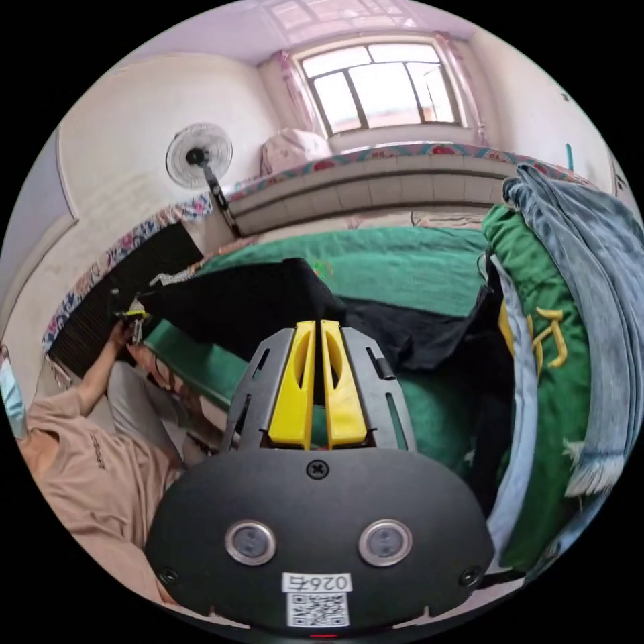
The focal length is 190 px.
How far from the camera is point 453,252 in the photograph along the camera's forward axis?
59.8 cm

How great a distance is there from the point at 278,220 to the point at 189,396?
187.1 cm

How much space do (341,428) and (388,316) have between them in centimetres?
45.7

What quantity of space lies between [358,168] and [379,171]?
175 millimetres

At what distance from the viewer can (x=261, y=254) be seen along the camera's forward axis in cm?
104.6

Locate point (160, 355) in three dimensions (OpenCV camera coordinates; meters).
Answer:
(-0.772, 0.134, 0.688)

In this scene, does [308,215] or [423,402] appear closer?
[423,402]

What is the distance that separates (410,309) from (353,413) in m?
0.477

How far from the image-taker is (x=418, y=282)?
1.781 feet

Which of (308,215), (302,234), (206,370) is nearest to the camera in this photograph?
(206,370)

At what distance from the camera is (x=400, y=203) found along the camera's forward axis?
1.389 m

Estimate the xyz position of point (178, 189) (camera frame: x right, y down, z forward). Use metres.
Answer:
(-1.460, -1.367, 1.248)

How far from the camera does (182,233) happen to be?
135.2 centimetres

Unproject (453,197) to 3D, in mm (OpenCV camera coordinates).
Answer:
(1098, -1106, 1178)

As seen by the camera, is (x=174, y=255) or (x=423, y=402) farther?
(x=174, y=255)

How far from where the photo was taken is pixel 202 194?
1451mm

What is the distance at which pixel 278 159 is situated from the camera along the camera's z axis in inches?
83.32

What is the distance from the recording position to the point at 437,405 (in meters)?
0.319

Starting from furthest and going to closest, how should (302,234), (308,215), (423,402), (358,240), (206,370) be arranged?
1. (308,215)
2. (302,234)
3. (358,240)
4. (206,370)
5. (423,402)

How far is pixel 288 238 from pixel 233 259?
1.416 ft

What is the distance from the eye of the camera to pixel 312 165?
4.256ft

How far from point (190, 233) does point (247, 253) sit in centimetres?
97.2

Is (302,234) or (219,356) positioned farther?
(302,234)
